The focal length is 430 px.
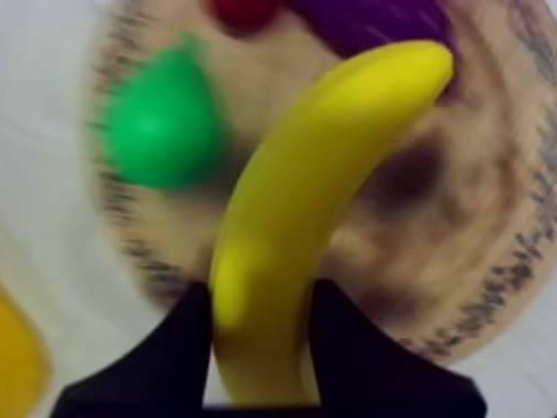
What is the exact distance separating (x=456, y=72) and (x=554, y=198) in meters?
0.10

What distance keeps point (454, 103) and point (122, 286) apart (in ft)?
0.88

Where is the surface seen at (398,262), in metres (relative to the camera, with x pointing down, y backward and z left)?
(0.035, -0.270, -0.078)

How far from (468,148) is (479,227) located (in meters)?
0.05

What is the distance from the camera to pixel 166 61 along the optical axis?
23.1 cm

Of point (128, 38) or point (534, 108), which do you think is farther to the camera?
point (128, 38)

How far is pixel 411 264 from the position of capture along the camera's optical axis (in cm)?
26.8

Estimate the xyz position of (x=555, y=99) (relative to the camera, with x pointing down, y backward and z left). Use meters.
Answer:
(-0.071, -0.232, -0.182)

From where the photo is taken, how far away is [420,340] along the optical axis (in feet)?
0.87

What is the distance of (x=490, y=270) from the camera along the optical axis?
9.96 inches

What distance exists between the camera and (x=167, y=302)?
29.2cm

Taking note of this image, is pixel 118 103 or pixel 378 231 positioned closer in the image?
pixel 118 103

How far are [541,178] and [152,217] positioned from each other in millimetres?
262

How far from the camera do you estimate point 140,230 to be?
0.29 meters

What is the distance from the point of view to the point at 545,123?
0.24 m

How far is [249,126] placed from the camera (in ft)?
0.90

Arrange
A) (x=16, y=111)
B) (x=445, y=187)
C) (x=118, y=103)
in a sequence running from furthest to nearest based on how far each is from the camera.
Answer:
(x=16, y=111)
(x=445, y=187)
(x=118, y=103)
